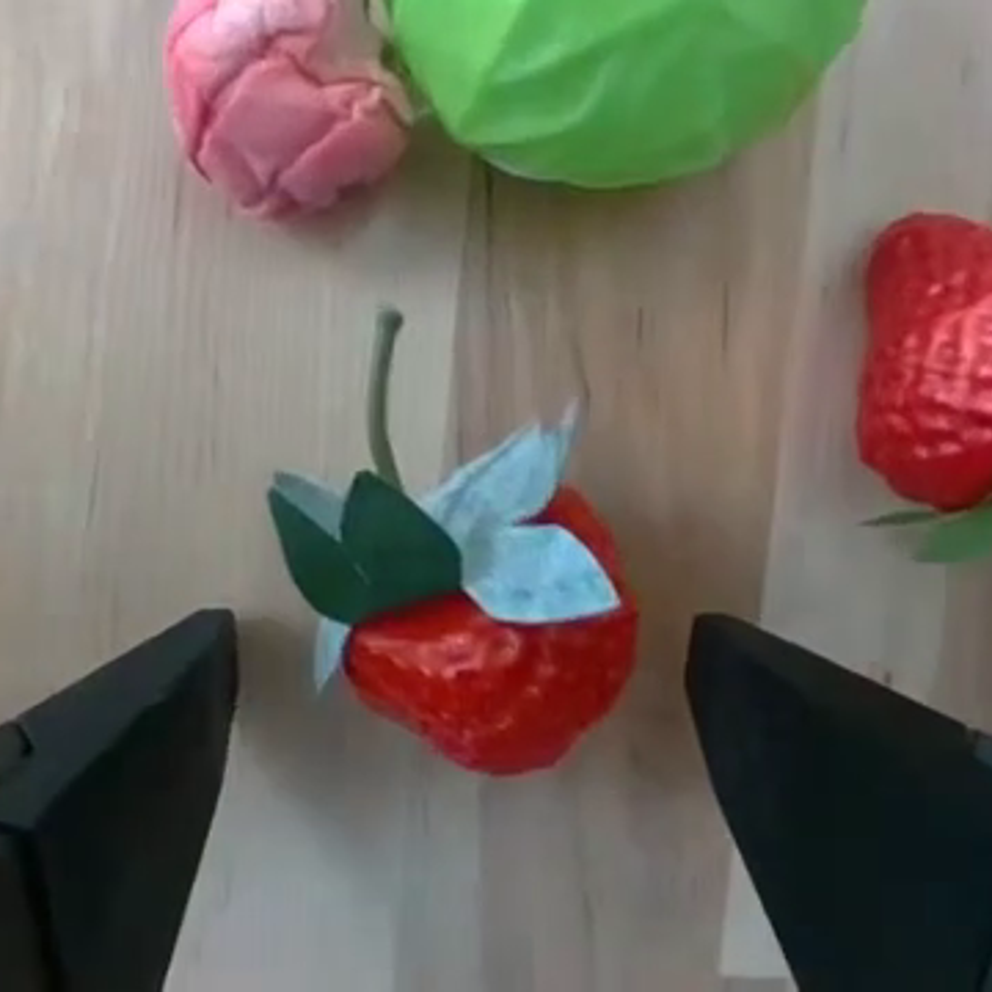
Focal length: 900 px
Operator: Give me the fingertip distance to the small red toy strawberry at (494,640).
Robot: 0.028 m.
